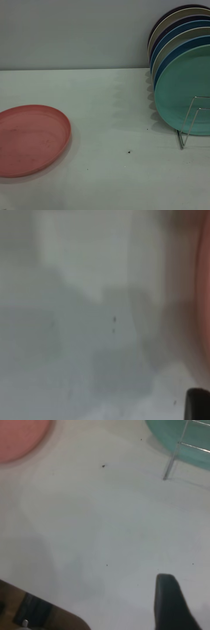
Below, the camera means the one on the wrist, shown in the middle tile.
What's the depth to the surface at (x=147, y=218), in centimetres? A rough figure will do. 18 centimetres.
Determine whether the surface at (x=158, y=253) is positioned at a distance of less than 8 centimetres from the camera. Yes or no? No.
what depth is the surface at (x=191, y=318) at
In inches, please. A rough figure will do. 8 inches.
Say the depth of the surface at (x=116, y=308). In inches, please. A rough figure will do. 7 inches.
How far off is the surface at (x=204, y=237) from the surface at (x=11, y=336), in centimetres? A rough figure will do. 10 centimetres.
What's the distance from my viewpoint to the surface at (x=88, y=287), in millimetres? 177 millimetres.
